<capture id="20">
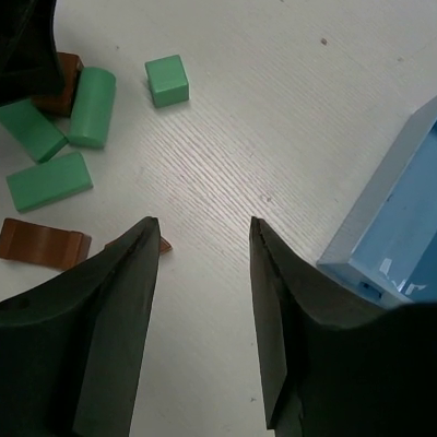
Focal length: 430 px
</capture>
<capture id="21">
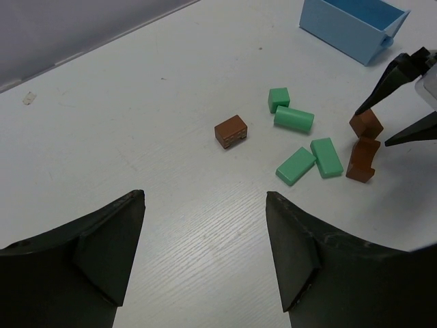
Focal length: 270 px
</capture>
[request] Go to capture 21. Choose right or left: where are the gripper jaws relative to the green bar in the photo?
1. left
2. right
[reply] 1
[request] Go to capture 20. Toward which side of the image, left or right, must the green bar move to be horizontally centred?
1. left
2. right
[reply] 2
